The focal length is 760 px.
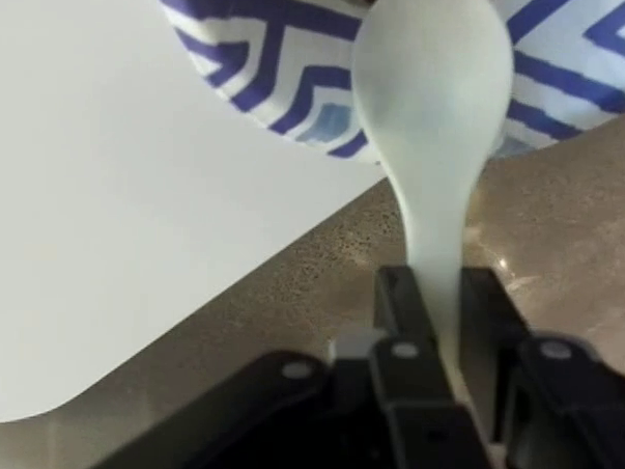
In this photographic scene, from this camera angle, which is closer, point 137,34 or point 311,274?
point 137,34

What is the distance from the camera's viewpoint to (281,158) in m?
0.234

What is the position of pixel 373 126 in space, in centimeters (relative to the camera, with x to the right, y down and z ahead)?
(1.4, -2.5, 17.9)

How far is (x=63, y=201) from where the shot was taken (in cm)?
23.3

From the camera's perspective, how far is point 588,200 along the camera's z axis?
160.0cm

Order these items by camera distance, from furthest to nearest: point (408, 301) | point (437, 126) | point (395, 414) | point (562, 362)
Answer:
point (437, 126) → point (408, 301) → point (562, 362) → point (395, 414)

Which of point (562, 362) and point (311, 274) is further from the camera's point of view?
point (311, 274)

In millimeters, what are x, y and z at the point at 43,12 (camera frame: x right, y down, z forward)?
(-66, -54, 186)

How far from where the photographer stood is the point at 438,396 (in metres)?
0.111

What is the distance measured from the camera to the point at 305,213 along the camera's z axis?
0.832 feet

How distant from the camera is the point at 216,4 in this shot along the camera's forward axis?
0.159 m

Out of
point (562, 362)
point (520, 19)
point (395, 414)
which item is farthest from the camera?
point (520, 19)

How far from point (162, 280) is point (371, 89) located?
121 mm

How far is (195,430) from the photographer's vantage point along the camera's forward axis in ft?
0.342

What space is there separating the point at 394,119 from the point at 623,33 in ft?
0.212

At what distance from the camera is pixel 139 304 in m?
0.275

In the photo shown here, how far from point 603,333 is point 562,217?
1.748ft

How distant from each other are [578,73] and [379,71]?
0.184ft

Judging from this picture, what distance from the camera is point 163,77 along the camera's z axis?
8.09 inches

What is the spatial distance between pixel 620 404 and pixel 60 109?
161 millimetres

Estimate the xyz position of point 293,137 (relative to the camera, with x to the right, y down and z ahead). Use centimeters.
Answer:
(-0.5, -2.4, 19.0)

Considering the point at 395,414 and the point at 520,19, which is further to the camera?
the point at 520,19

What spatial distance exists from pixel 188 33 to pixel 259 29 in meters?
0.020
